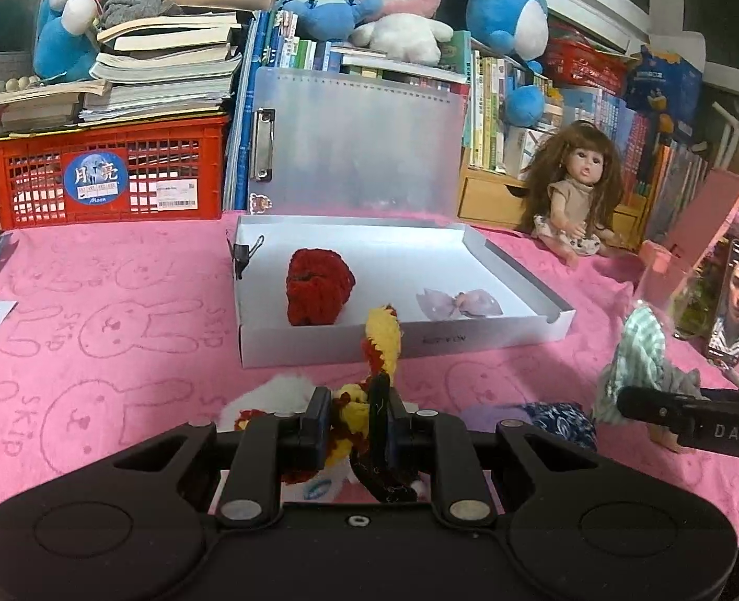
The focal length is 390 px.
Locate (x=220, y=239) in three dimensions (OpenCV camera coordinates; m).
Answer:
(-0.177, -0.073, 0.438)

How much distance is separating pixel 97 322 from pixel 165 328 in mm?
64

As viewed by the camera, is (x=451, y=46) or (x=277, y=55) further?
(x=451, y=46)

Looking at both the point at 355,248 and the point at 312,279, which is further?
the point at 355,248

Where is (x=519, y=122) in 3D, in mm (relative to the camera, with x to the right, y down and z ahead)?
(264, -311, 597)

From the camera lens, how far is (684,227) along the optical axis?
0.44 metres

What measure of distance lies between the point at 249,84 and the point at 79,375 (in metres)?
0.41

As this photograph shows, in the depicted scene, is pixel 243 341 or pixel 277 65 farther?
pixel 277 65

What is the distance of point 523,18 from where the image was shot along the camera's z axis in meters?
0.51

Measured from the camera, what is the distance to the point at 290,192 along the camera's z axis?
51.1 cm

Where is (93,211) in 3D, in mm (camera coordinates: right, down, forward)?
(-388, -127, 441)

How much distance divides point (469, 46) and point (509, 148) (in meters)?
0.20

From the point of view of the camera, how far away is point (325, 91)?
1.552 feet

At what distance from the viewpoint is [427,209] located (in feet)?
1.94

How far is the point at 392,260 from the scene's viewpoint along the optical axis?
1.442 ft

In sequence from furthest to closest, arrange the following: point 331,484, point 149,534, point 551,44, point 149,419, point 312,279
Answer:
1. point 551,44
2. point 312,279
3. point 149,419
4. point 331,484
5. point 149,534

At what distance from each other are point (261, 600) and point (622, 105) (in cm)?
94.2

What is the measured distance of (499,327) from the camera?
0.30 m

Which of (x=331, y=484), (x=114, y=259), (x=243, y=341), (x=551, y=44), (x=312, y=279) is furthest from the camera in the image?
(x=551, y=44)

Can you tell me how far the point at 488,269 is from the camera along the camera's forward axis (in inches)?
18.29

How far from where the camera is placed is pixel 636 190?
72.7 centimetres

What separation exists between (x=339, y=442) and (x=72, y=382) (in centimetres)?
20.7

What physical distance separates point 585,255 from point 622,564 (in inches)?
25.72
